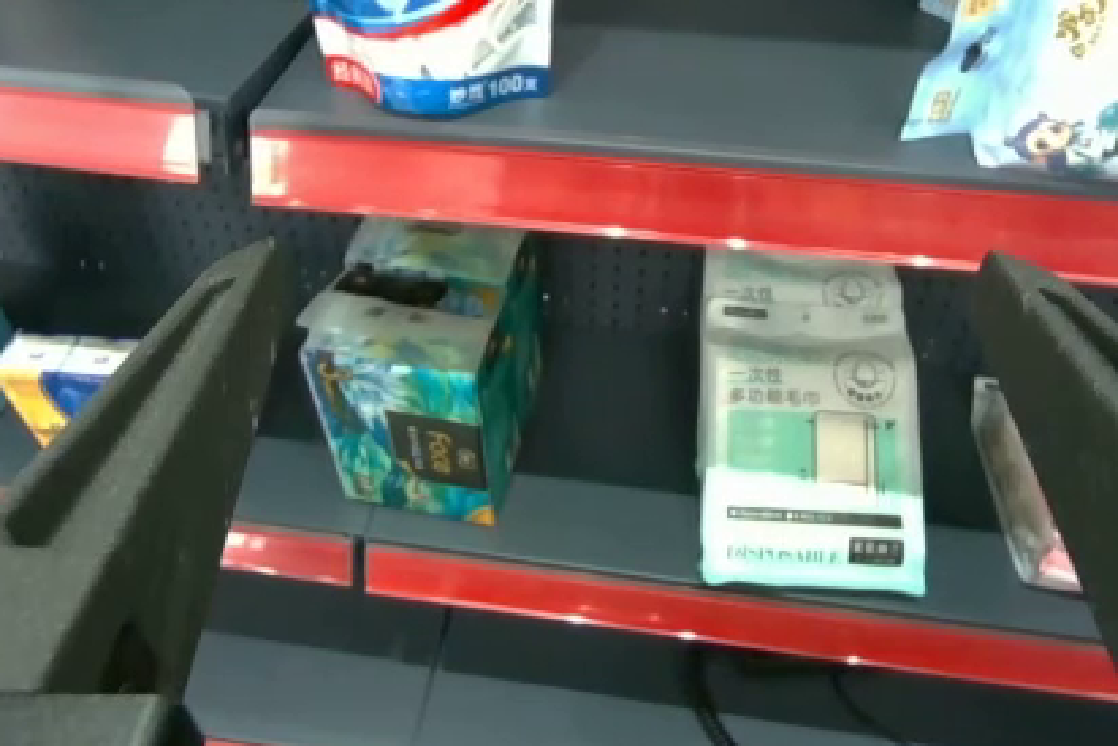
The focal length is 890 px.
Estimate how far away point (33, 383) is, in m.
0.644
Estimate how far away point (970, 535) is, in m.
0.724
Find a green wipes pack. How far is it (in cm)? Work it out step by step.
Position in the image: (807, 440)
Endpoints: (700, 420), (914, 427)
Apparent span = sqrt((914 - 700)^2 + (427 - 420)^2) = 214 px
Actual span: about 16.6 cm
Depth = focal length * actual span / apparent span = 890 * 16.6 / 214 = 69.0 cm
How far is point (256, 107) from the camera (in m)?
0.471
